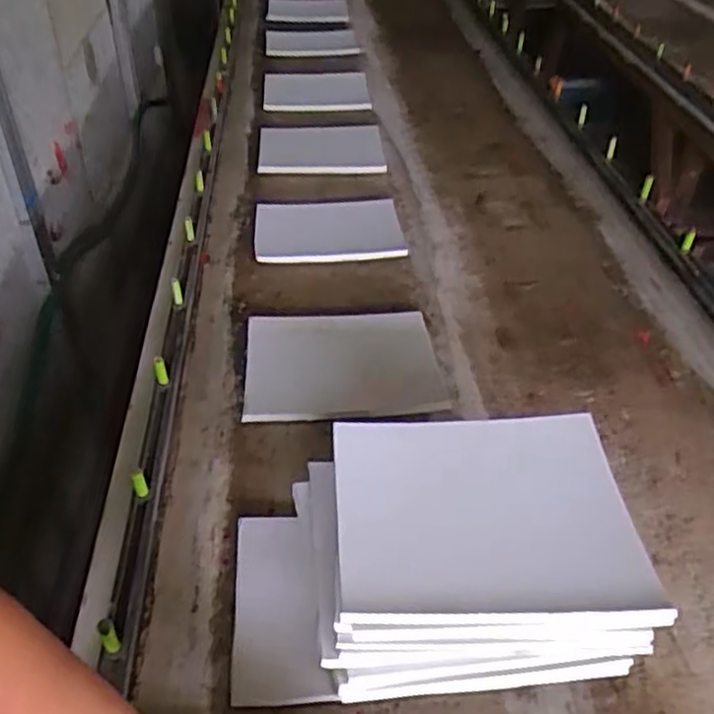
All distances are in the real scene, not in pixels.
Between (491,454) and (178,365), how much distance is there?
1.580 feet

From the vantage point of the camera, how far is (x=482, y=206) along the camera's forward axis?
1.303 m

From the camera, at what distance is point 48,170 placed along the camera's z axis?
131.5 cm

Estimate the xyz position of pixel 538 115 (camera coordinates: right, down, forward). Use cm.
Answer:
(39.4, -52.2, 155.0)

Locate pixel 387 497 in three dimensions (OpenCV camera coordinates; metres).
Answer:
(0.028, 0.133, 0.665)

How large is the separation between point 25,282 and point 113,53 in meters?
0.855

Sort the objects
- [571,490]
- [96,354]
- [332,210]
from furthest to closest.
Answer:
[96,354]
[332,210]
[571,490]

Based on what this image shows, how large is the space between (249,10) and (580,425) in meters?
1.694

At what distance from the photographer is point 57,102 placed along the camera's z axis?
137.5cm

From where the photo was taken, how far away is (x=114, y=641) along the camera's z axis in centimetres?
62.7

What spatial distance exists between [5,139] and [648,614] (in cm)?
115.0

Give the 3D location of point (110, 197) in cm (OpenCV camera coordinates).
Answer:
(-59.3, -38.3, 169.9)

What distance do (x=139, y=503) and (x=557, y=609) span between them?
445 millimetres

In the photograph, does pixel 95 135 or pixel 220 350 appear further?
pixel 95 135

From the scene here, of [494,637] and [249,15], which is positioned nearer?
[494,637]

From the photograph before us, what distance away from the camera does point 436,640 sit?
59.5 centimetres

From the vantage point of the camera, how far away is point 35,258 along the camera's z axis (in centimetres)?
123.8

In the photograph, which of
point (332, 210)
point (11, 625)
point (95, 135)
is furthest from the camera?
point (95, 135)

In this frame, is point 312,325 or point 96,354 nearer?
point 312,325

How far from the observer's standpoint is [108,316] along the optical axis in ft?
5.004

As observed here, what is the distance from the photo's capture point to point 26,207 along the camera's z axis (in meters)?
1.220

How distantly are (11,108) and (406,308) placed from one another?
73.2 cm

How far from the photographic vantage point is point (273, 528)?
0.776 m
